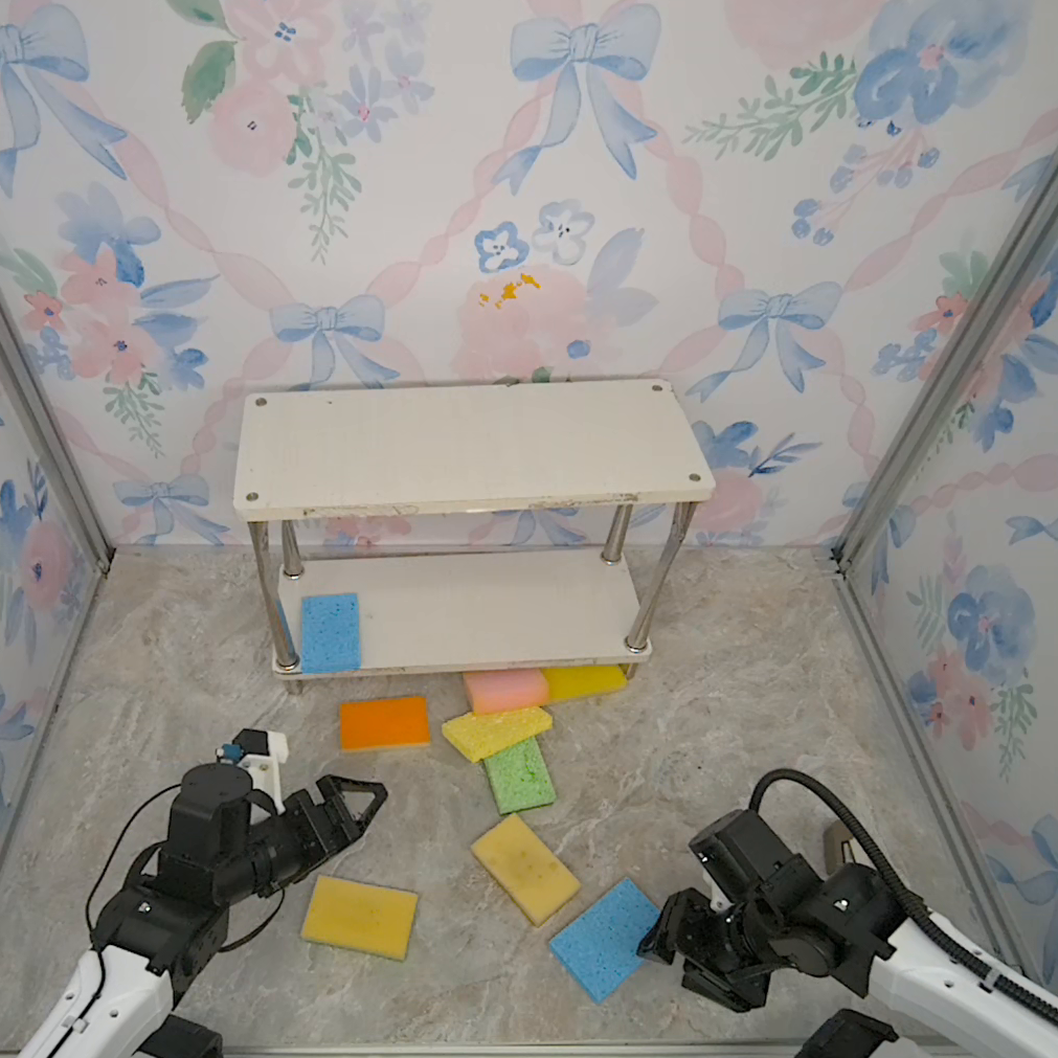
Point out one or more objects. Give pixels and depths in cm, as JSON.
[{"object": "yellow sponge", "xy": [523, 867], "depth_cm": 89.3}, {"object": "green sponge", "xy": [519, 777], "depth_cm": 96.7}, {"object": "orange sponge", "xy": [373, 723], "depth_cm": 102.9}, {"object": "white two-tier metal shelf", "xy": [322, 448], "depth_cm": 85.1}, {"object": "yellow sponge", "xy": [378, 920], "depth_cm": 85.6}]
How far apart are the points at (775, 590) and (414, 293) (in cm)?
68.4
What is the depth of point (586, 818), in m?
0.951
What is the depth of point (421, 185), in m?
0.863
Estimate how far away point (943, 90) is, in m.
0.785
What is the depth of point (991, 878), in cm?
95.3
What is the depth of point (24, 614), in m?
1.065
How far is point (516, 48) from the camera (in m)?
0.768
